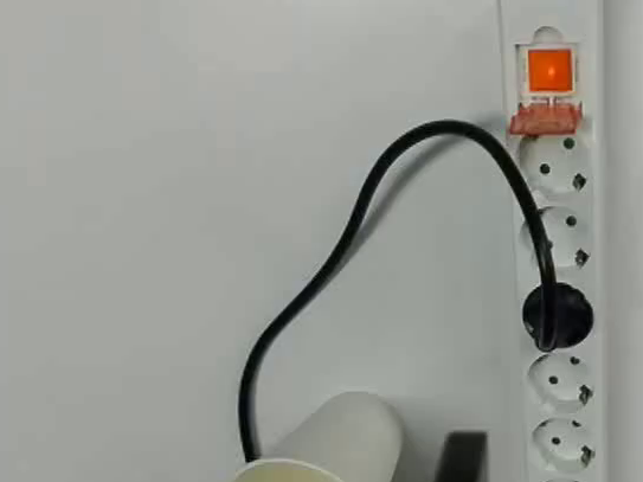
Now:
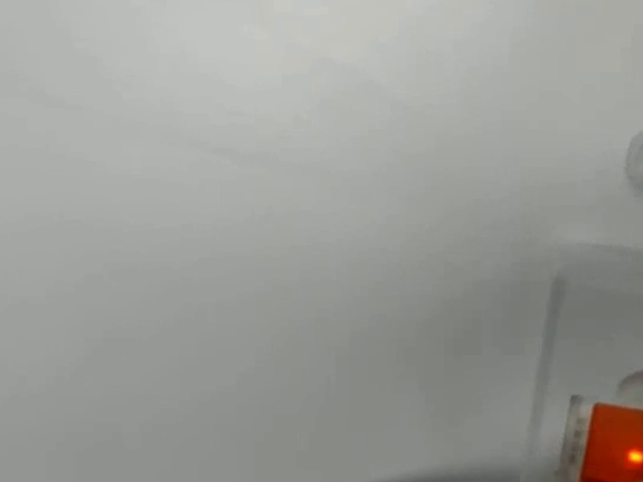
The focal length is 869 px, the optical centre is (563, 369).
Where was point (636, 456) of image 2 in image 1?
[551, 71]
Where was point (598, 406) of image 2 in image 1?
[530, 50]
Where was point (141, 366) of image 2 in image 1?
[333, 91]
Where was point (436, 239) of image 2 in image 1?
out of view
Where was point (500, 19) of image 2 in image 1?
out of view
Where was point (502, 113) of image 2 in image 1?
out of view
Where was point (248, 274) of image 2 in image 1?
[372, 33]
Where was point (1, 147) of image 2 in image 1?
out of view
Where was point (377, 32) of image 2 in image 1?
out of view
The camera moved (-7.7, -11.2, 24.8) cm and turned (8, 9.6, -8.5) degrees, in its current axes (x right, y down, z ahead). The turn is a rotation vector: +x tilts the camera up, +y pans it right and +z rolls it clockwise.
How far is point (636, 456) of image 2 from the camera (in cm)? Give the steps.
In image 1: (551, 71)
Lens distortion: small
With the camera's turn undone = (551, 71) rotated by (-8, -9.6, 8.5) degrees = (442, 189)
Parallax in y = 189 − 456 = -267 px
Pixels from centre = 189 − 369 = -180 px
Depth = (focal length × move down − pixels from centre × move ahead) / parallax = (869 × (-11.2) − (-180) × 24.8) / (-267) = (-9732.8 − (-4464)) / (-267) = -5268.8 / (-267) = 19.7 cm
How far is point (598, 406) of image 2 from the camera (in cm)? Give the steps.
In image 1: (530, 50)
Lens distortion: small
With the camera's turn undone = (530, 50) rotated by (-8, -9.6, 8.5) degrees = (425, 166)
Parallax in y = 166 − 406 = -240 px
Pixels from centre = 166 − 369 = -203 px
Depth = (focal length × move down − pixels from centre × move ahead) / parallax = (869 × (-11.2) − (-203) × 24.8) / (-240) = (-9732.8 − (-5034.4)) / (-240) = -4698.4 / (-240) = 19.6 cm
